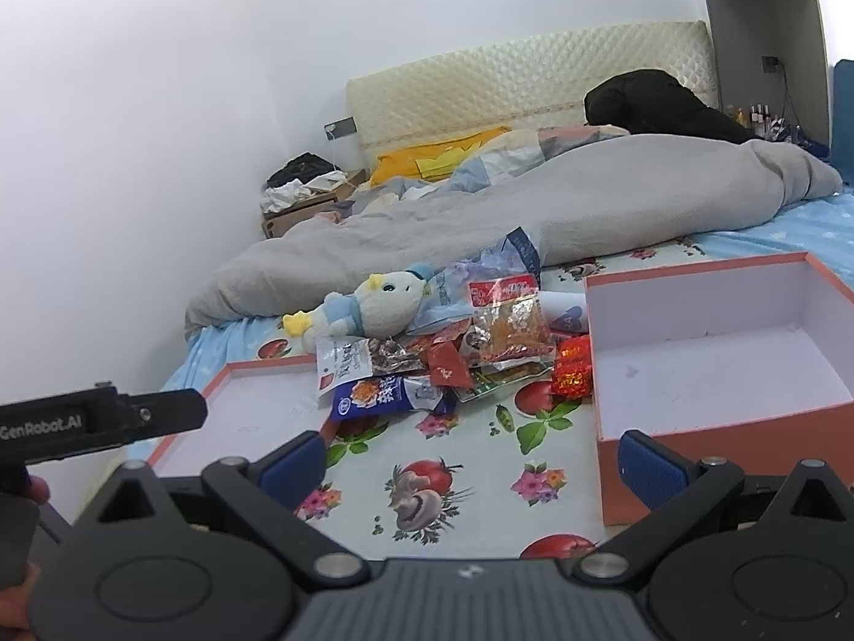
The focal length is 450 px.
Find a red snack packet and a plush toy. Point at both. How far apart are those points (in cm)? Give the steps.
Red snack packet: pixel (446, 368), depth ≈ 63.4 cm
Plush toy: pixel (378, 310), depth ≈ 73.5 cm
Offset in the image plane ≈ 14.5 cm
Depth offset = 73.5 - 63.4 = 10.1 cm
Straight-line distance = √(offset in the image plane² + depth offset²) = √(14.5² + 10.1²) = 17.7 cm
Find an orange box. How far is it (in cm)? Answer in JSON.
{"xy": [759, 363], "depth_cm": 51.4}
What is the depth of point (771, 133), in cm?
170.4
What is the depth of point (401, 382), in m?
0.60
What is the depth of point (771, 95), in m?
1.73
